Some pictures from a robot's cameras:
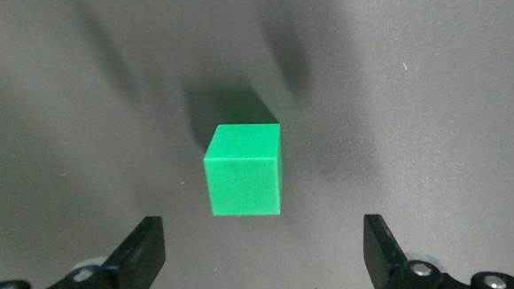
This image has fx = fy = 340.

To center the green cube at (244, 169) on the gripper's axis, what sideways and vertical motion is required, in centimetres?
Adjust 1.0 centimeters to the left and 3.2 centimeters up.

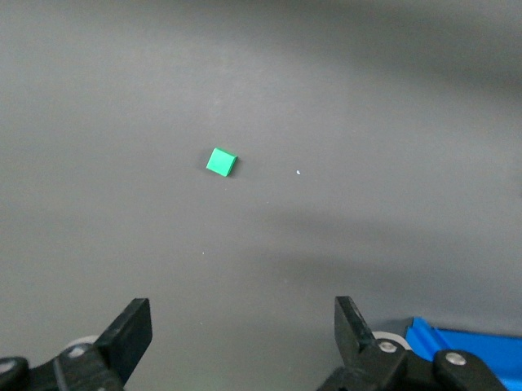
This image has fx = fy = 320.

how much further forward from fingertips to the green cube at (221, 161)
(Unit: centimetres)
Roughly 36.1 centimeters ahead of the tips.

